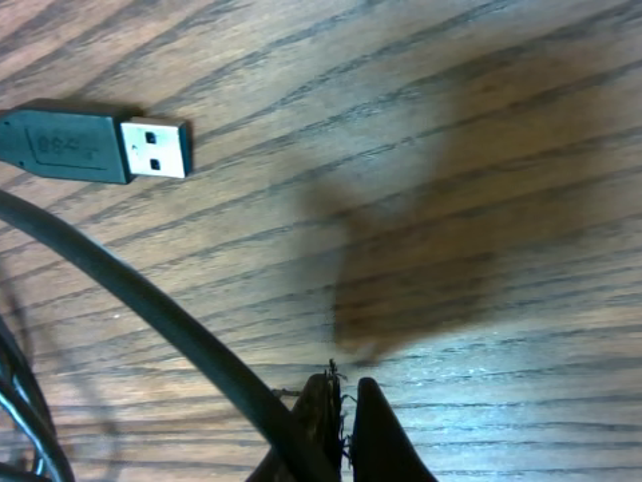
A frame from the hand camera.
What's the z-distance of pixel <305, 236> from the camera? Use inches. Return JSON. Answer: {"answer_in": 3.9}
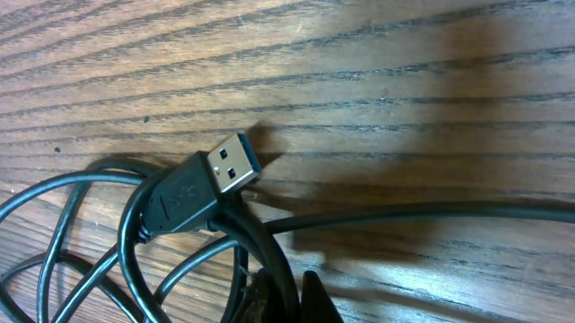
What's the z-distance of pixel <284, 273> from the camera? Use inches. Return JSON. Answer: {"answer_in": 3.1}
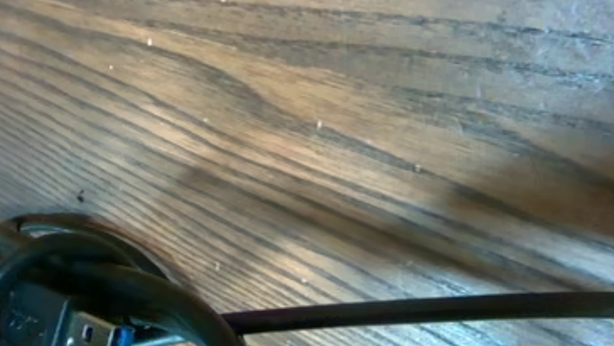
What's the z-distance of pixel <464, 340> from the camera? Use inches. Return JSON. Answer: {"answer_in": 4.7}
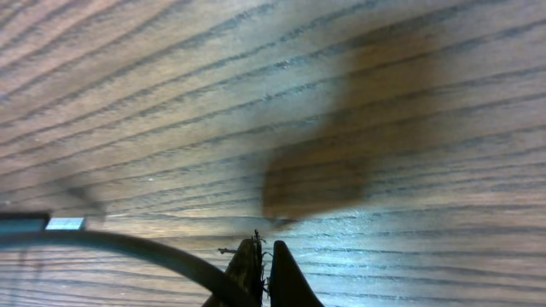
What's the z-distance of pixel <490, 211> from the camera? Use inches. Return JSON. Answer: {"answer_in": 3.4}
